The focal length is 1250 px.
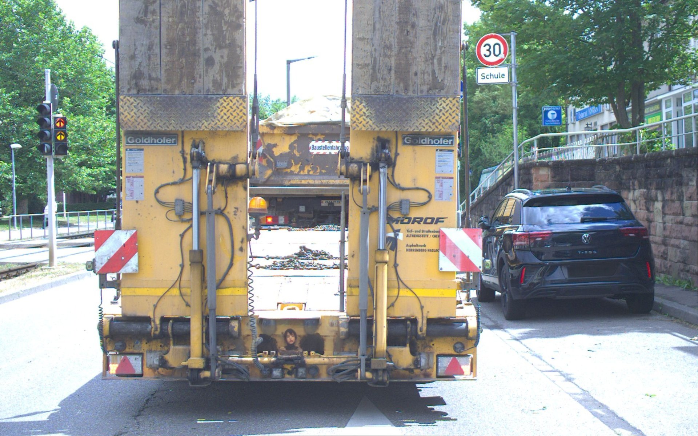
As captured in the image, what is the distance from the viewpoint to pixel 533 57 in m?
26.0

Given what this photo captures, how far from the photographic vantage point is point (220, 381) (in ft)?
26.6

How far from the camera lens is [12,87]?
6223 cm

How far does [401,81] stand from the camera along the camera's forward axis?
8109 millimetres

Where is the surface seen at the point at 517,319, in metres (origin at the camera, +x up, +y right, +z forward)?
(-1.26, 2.06, 14.97)

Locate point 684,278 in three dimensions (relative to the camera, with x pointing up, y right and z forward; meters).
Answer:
(-0.89, 4.63, 17.09)

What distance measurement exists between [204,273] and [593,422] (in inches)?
109

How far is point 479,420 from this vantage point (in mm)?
8387

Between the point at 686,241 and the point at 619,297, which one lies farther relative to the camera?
the point at 686,241

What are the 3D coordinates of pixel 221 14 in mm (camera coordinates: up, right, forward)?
(1273, -803, 8020)

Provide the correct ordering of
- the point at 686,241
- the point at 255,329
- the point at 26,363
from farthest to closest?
the point at 686,241, the point at 26,363, the point at 255,329

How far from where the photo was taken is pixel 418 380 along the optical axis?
27.6 ft

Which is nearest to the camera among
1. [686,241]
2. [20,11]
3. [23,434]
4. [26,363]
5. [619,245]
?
[23,434]

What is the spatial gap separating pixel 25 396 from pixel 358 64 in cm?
363

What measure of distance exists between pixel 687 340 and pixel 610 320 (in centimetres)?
214

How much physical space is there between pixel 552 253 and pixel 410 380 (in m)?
6.20

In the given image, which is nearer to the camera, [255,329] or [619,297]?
[255,329]

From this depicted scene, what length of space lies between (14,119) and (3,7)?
5.93 metres

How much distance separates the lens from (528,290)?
1434 cm

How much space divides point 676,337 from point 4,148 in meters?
55.8

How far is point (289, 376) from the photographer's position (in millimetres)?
8371

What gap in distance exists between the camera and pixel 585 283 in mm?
14257

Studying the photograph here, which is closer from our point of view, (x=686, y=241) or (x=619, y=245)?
(x=619, y=245)
